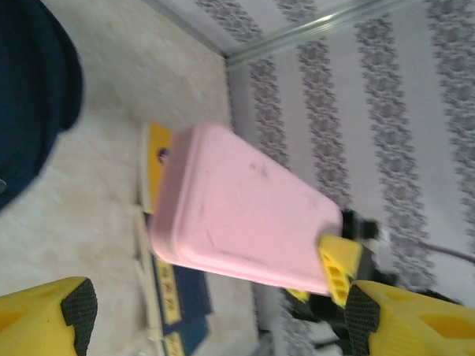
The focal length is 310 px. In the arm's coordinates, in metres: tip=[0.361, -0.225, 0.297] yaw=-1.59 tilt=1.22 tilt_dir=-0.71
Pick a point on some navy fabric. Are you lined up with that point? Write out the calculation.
Navy fabric: at (26, 68)
Going straight down, the gripper lands: left of the image
Error right in the image ≈ 0.015 m
Error up in the image ≈ 0.181 m
Image right, in the arm's axes = (cos(yaw), sin(yaw)) = (cos(-1.59), sin(-1.59)) = (-0.019, -1.000)
Image up, in the arm's axes = (-sin(yaw), cos(yaw)) = (1.000, -0.019)
Move = error right * image right + error up * image up = 0.015 * (-0.019, -1.000) + 0.181 * (1.000, -0.019) = (0.181, -0.018) m
Target = tip + move = (0.361, -0.225) + (0.181, -0.018) = (0.542, -0.243) m
Length of the move = sqrt(0.181^2 + (-0.018)^2) = 0.182 m
Lined up (within 0.02 m)? 0.182 >= 0.02, so no
